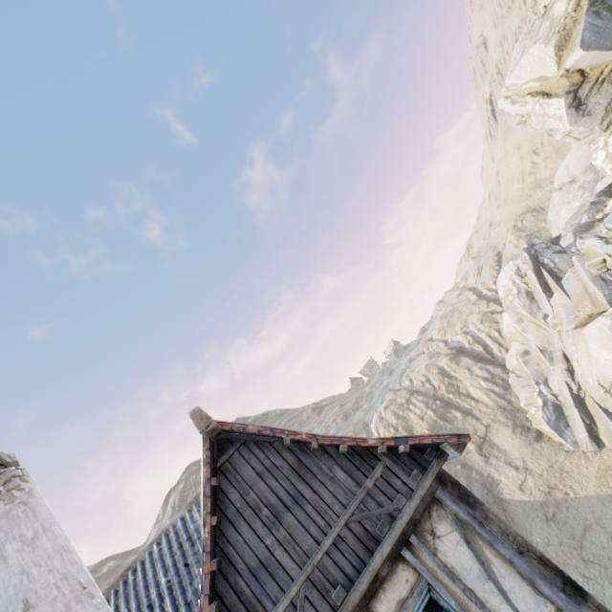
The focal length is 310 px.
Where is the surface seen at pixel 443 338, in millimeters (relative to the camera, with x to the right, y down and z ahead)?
(22226, 5189, 49562)

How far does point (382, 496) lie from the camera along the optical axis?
437 cm

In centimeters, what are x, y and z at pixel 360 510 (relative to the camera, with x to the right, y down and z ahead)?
(77, 286, 429)

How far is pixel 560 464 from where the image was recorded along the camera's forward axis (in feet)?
69.9

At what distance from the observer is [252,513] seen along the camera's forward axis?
426cm

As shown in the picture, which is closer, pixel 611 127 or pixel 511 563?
pixel 511 563

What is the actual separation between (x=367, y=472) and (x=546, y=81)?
3108cm

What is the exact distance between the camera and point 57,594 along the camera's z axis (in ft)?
11.9

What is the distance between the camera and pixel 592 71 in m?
20.5

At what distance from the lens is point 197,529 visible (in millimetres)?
6109

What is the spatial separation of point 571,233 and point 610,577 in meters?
21.7

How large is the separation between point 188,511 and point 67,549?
2844 mm

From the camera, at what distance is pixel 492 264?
4612 cm

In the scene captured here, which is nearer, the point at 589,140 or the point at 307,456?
the point at 307,456

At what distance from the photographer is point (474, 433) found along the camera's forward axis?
97.5 feet

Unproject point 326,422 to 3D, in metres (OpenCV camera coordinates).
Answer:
(4.88, 27.60, 72.69)

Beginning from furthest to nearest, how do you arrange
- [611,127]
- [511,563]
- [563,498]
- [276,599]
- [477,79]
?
1. [477,79]
2. [611,127]
3. [563,498]
4. [511,563]
5. [276,599]

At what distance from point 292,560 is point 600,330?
26.3 metres

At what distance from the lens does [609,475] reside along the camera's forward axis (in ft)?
59.9

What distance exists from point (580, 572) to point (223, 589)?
22.7 metres

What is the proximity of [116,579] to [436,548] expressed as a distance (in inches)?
242

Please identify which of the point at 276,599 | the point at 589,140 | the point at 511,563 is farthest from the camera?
the point at 589,140

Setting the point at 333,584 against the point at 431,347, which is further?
the point at 431,347
